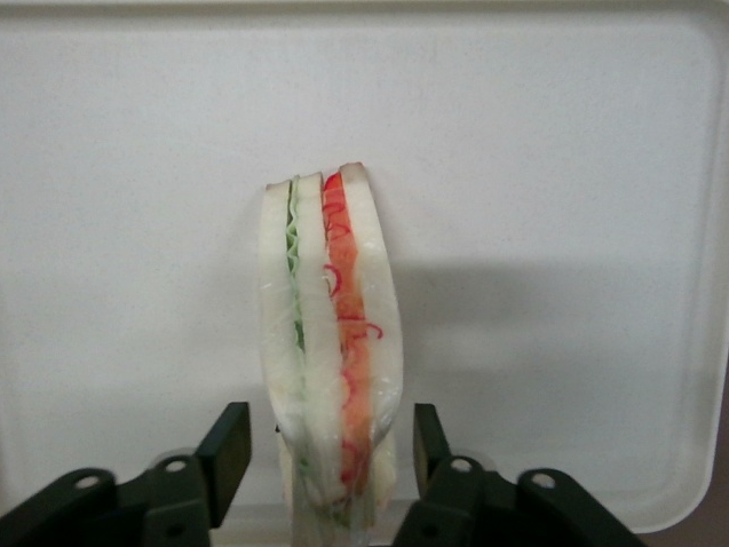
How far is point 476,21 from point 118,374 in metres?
0.241

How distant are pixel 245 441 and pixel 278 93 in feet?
0.486

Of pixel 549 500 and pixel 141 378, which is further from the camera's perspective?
pixel 141 378

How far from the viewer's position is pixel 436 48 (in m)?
0.200

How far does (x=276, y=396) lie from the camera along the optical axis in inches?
5.64

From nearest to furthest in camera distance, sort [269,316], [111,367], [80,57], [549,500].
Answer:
[549,500], [269,316], [80,57], [111,367]

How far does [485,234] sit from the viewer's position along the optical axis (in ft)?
0.704

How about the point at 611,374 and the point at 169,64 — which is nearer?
the point at 169,64

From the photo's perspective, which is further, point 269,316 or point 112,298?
point 112,298

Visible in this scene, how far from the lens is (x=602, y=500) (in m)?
0.241

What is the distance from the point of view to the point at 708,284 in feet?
0.725

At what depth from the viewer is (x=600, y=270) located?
21.9 cm

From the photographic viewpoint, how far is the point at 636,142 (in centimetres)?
20.9

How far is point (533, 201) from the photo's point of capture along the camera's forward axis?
0.212 m

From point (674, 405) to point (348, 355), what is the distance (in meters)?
0.194

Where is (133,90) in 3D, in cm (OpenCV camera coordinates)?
(-10.4, -8.2, 20.0)

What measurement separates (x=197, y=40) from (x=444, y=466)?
0.198m

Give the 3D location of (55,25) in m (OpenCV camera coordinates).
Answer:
(-0.134, -0.107, 0.195)

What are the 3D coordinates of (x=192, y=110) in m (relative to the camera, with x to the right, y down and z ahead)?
(-0.078, -0.074, 0.202)

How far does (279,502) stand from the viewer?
0.777ft

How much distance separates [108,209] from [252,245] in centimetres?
6.9

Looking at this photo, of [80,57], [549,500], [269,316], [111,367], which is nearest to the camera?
[549,500]

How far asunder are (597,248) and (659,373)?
0.076 meters
